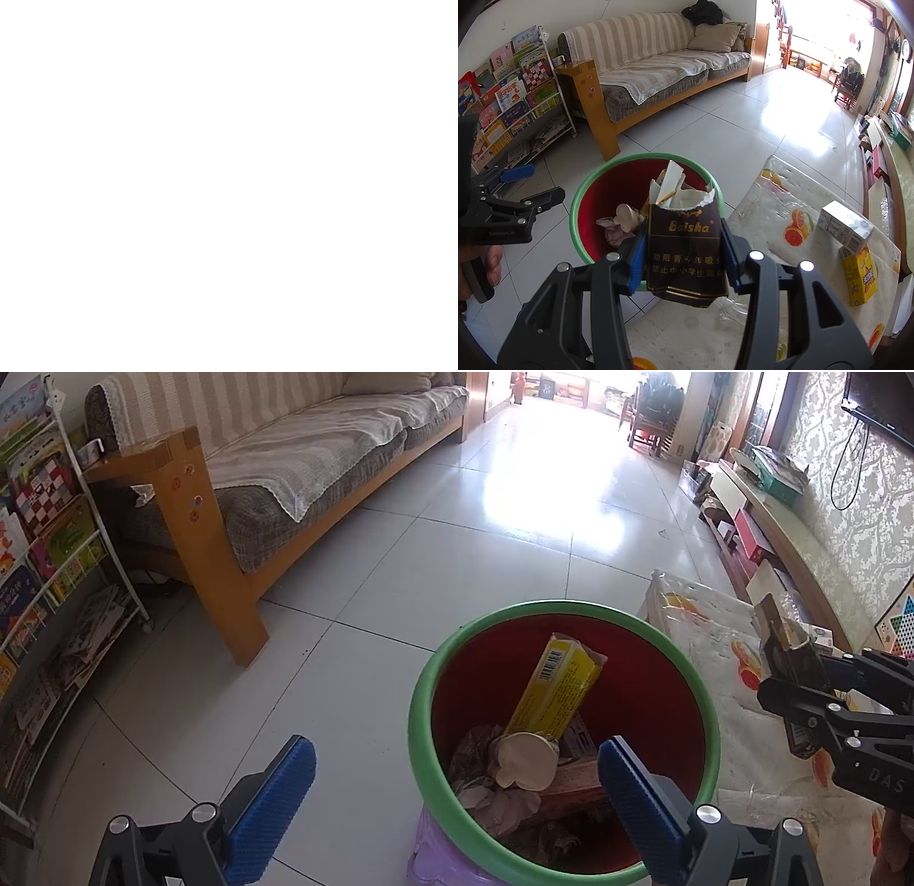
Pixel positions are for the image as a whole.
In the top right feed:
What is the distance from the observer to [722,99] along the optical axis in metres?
1.469

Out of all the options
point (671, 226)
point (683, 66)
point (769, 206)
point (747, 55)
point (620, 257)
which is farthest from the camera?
point (747, 55)

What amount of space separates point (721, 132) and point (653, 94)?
510 mm

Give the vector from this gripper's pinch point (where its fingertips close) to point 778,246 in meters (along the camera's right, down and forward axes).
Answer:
(0.148, 0.072, 0.106)

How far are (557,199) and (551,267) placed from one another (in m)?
0.766

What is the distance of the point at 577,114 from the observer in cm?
122.6

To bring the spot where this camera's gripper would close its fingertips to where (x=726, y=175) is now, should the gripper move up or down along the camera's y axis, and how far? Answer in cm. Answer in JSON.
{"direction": "up", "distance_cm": 5.3}

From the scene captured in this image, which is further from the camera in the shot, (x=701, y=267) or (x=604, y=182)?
(x=604, y=182)

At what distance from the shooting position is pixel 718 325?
0.167 metres

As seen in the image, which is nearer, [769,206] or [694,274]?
[694,274]

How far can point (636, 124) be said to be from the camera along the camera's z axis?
1.221 m

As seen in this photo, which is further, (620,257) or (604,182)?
(604,182)

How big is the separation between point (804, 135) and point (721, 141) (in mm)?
756

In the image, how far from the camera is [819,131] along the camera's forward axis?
121.2cm

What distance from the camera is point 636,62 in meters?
1.176

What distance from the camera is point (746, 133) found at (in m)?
1.141

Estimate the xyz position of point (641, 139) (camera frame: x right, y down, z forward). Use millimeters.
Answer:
(-283, -251, 1104)

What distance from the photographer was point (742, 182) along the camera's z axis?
2.863 feet

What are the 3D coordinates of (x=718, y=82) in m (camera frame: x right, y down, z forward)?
(0.311, -0.879, 1.421)

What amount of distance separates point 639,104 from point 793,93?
6.571 ft

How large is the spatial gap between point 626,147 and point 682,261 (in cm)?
106.5

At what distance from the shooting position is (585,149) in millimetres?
1070

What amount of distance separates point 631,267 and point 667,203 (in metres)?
0.048

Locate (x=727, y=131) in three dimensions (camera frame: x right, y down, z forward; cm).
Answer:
(29.2, -32.2, 114.9)

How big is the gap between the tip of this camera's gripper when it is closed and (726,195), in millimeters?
724

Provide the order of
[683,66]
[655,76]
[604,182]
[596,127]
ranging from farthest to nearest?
[683,66], [655,76], [596,127], [604,182]

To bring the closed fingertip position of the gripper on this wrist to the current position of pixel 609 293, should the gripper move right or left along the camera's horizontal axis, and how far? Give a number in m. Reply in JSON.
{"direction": "left", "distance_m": 0.029}
